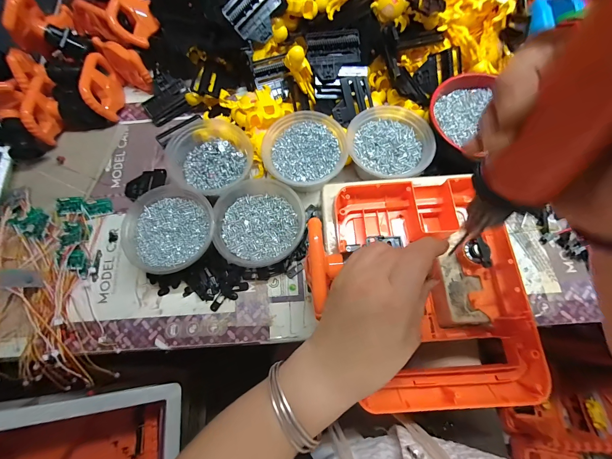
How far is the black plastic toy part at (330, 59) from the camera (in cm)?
38.9
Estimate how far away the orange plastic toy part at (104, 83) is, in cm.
42.0
